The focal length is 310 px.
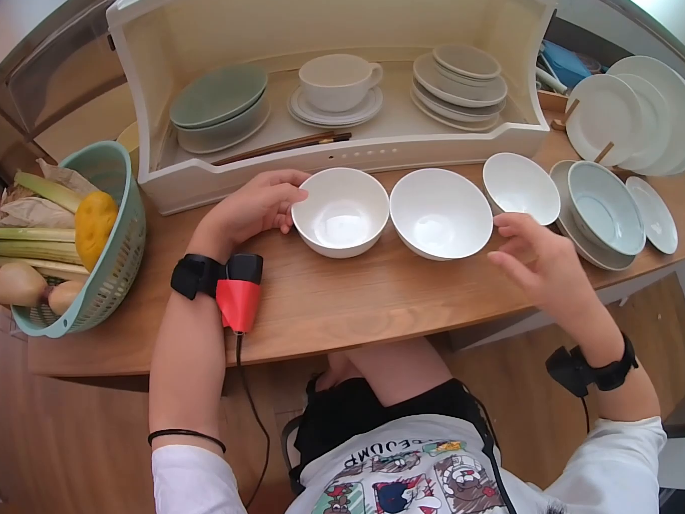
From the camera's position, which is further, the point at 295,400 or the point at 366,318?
the point at 295,400

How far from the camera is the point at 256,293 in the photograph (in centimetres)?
30.5

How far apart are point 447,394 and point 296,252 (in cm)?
75.5

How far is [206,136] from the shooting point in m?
0.424

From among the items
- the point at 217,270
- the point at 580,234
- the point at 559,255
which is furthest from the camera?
the point at 580,234

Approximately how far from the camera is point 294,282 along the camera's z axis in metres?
0.341

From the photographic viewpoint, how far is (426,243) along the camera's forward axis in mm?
345

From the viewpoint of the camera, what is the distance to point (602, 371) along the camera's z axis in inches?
8.04

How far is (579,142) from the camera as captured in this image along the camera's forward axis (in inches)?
16.85

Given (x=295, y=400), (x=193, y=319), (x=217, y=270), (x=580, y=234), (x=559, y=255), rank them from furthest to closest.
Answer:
(x=295, y=400)
(x=580, y=234)
(x=217, y=270)
(x=193, y=319)
(x=559, y=255)

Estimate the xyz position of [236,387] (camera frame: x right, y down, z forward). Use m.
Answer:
(-0.423, 0.492, 1.072)

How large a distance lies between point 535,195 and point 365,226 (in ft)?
0.753

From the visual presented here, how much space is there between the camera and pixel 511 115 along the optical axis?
0.425 meters

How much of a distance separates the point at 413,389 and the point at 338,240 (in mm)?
308

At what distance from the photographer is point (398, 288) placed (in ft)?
1.101

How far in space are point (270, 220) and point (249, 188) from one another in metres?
0.054

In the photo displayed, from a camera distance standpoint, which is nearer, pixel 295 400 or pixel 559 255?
pixel 559 255

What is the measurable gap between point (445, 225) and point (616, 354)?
23.5cm

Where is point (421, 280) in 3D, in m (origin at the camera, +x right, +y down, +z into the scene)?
(0.087, 0.026, 0.335)

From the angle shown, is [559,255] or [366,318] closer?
[559,255]

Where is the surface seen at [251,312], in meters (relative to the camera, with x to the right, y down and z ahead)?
(-0.093, 0.055, 0.302)

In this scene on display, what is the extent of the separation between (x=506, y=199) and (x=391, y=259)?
0.597 feet

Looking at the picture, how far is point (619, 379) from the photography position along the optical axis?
191mm
